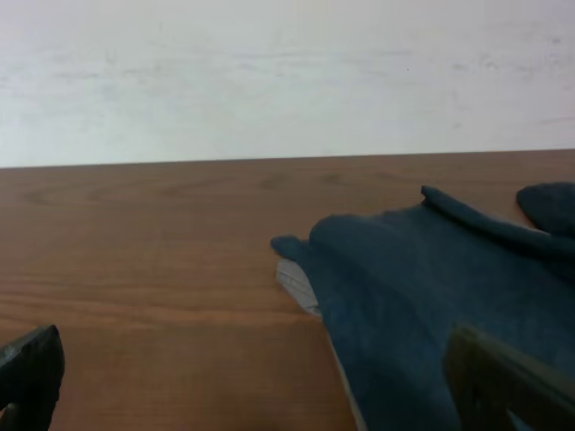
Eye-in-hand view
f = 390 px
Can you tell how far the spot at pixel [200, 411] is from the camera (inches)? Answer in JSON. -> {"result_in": 10.1}
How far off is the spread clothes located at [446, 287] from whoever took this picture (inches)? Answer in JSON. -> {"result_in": 12.6}
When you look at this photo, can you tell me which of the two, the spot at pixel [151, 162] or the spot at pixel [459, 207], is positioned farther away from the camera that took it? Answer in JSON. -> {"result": "spot at pixel [151, 162]"}
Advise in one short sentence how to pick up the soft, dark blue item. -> Pinch a raised fold firmly between the fingers and lift slowly so it doesn't slip or snag.
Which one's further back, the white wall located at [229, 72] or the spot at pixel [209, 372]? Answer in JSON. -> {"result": "white wall located at [229, 72]"}
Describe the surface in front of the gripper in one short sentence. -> It is a brown surface with a wood grain.
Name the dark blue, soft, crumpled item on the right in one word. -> Cloth
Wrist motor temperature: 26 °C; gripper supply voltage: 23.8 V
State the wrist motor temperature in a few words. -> 26 °C
